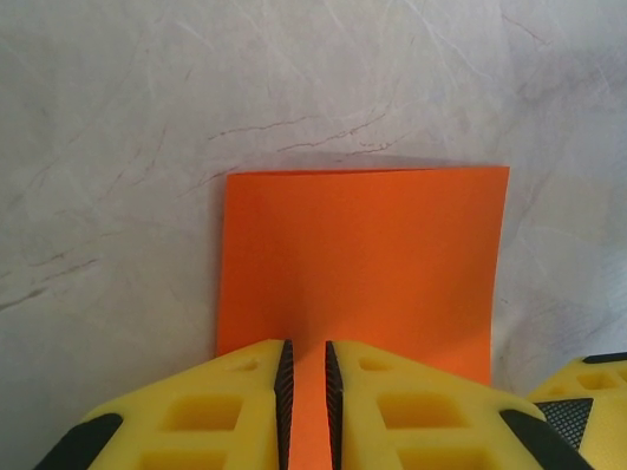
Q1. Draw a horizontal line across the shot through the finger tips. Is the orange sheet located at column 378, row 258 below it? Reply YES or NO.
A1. NO

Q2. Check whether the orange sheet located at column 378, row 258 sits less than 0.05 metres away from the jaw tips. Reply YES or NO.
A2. YES

